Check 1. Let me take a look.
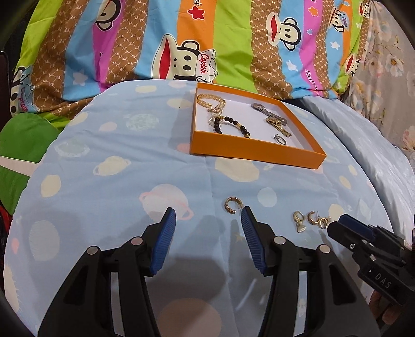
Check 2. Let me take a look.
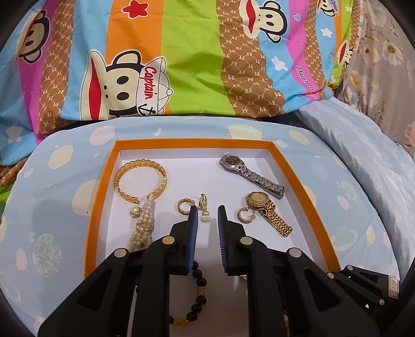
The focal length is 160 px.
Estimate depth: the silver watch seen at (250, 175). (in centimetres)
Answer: 19.2 cm
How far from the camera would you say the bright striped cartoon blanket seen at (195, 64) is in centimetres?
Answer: 31.6 cm
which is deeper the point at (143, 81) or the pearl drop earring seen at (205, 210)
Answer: the point at (143, 81)
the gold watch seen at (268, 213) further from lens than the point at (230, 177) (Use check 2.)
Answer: no
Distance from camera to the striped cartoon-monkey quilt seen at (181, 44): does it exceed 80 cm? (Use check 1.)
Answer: no
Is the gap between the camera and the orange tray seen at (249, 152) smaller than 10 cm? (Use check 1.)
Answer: no
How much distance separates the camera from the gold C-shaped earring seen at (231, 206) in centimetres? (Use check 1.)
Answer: 15.3 cm
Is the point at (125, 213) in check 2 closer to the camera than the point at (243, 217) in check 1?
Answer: no
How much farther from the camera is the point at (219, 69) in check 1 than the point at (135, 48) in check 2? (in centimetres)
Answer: 22.0 cm
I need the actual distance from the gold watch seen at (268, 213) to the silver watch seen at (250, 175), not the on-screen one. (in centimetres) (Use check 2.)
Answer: 5.4 cm
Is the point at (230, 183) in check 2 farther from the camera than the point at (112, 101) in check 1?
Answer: no
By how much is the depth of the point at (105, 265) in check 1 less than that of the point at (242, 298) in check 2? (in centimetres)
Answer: 3.8 cm
